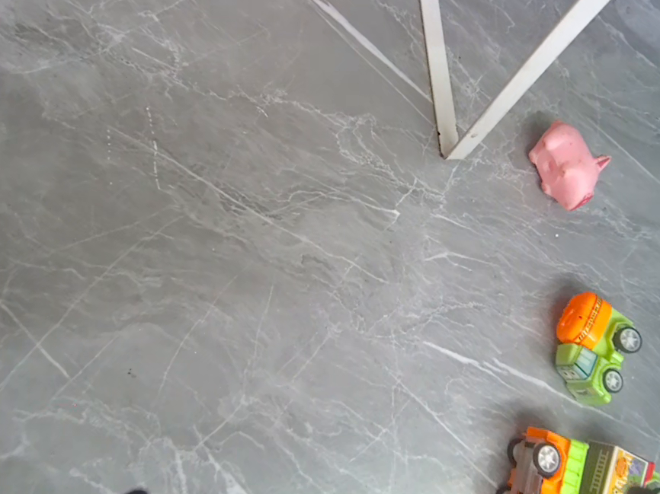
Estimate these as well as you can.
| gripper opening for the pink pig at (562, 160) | 3.9 cm |
